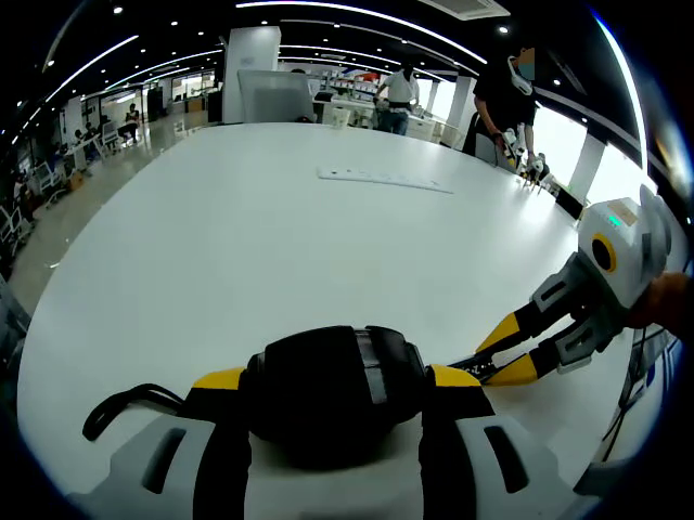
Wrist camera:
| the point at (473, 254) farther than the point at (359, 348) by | 22.3 cm |
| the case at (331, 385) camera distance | 6.9 cm |
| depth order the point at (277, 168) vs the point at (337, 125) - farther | The point at (337, 125) |
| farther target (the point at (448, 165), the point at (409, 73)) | The point at (409, 73) |
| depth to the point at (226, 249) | 23.1 cm |
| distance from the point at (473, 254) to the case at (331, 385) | 30.9 cm |
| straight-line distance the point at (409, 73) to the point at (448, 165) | 232.4 cm |
